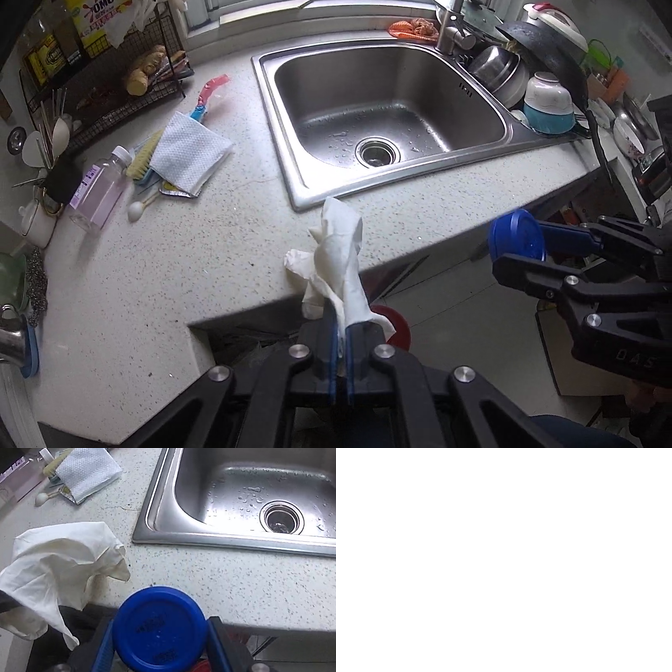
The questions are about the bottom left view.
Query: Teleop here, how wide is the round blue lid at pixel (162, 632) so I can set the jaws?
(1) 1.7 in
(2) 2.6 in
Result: (1)
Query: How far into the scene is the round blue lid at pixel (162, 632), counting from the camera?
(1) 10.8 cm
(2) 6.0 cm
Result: (1)
